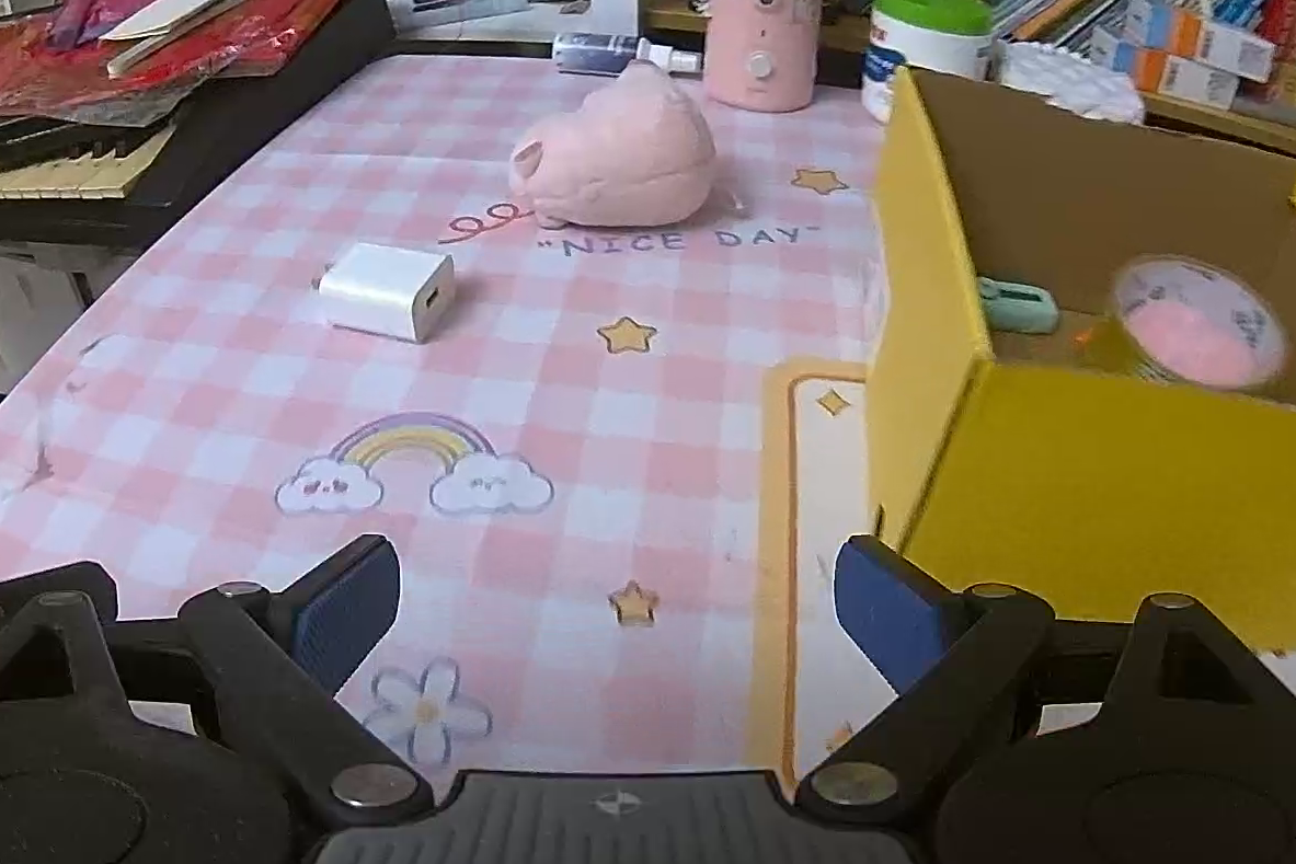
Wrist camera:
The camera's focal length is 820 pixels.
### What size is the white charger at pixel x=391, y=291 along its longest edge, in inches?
Looks like 2.5 inches.

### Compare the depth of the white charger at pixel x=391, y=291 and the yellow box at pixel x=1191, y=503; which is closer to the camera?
The yellow box sits closer.

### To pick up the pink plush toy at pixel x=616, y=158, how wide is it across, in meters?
0.103 meters or so.

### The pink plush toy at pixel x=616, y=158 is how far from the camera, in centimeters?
39.9 centimeters, roughly.

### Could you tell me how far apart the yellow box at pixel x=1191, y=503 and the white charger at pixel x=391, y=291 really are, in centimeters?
About 31.7 centimeters, straight-line.

